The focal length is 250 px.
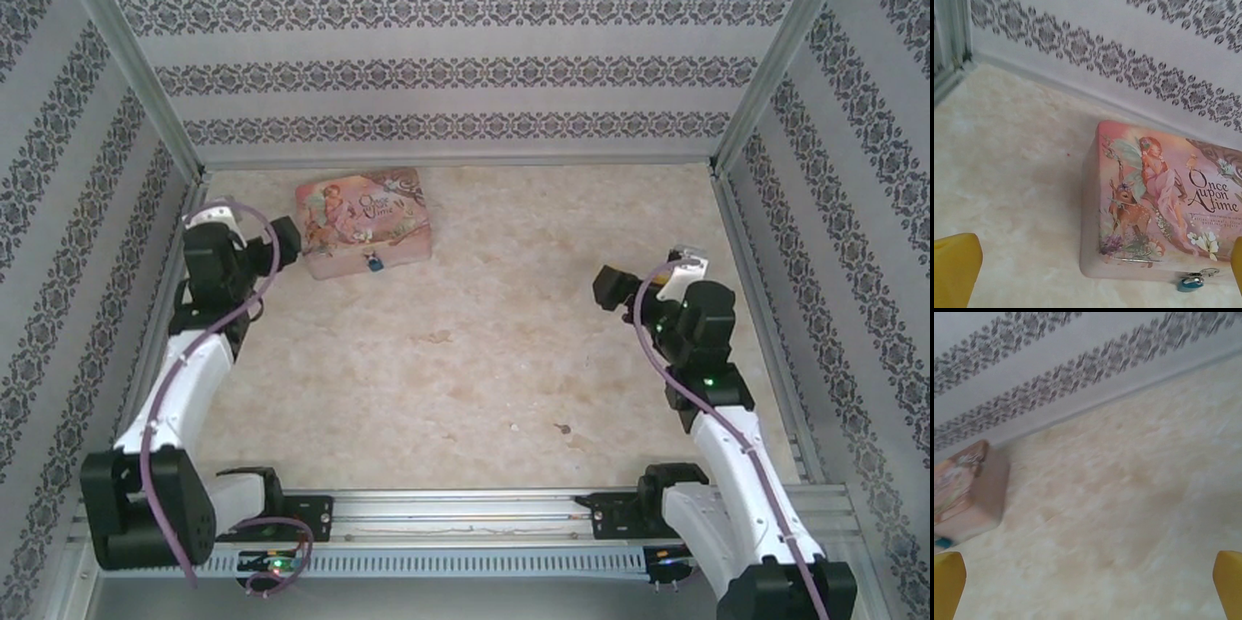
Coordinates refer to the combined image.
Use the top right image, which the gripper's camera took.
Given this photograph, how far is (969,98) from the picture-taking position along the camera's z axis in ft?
1.327

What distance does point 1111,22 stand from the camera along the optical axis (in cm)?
40.9

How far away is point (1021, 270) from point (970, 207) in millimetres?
96

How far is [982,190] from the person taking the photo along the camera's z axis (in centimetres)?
32.0

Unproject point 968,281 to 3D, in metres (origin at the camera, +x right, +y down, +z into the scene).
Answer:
(-0.042, 0.045, 0.090)

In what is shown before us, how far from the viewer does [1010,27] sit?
453 millimetres

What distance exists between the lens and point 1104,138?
312 millimetres

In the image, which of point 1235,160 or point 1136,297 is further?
point 1235,160

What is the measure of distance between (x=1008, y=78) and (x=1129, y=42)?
220 millimetres

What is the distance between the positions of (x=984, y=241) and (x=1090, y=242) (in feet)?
0.391

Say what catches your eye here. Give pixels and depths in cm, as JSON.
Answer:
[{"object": "pink tin", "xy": [1172, 199], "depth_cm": 28.4}, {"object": "padlock", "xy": [1190, 282], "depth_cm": 27.1}]

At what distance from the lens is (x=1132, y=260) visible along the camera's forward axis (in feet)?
0.752

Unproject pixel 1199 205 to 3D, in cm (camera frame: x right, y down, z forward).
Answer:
(13.3, 6.1, 29.0)

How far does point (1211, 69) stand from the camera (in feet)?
1.395

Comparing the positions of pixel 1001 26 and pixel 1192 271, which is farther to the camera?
pixel 1001 26

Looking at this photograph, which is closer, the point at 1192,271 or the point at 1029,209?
the point at 1192,271

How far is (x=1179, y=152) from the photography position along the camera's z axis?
1.098 ft

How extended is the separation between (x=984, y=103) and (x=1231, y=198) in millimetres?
385
